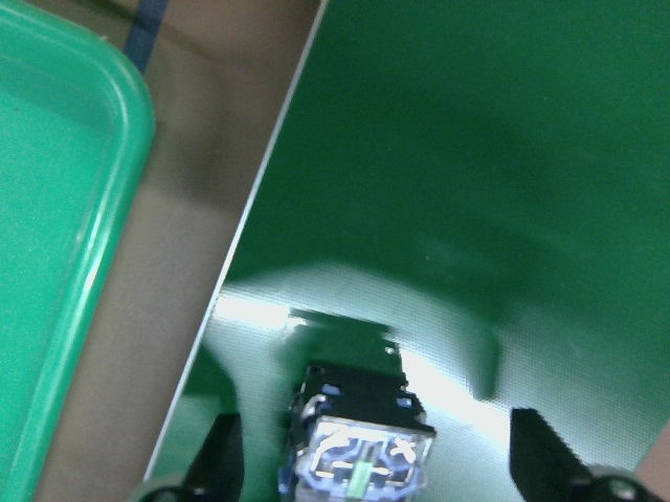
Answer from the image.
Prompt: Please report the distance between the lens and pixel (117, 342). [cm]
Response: 20.5 centimetres.

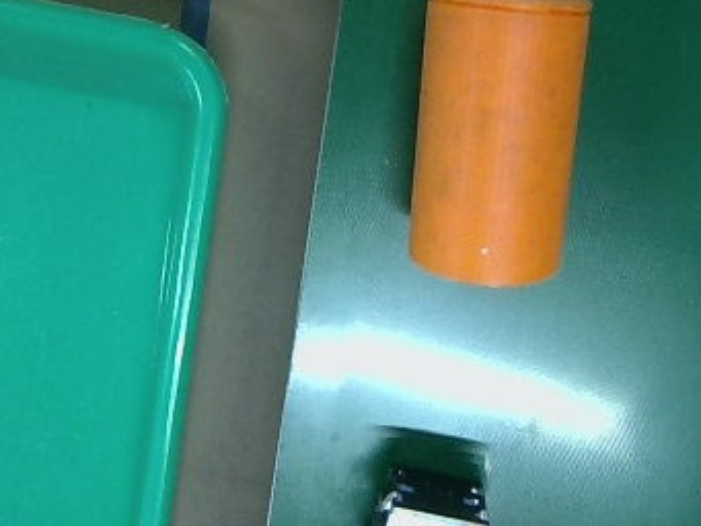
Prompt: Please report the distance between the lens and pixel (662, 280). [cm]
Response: 29.3 centimetres.

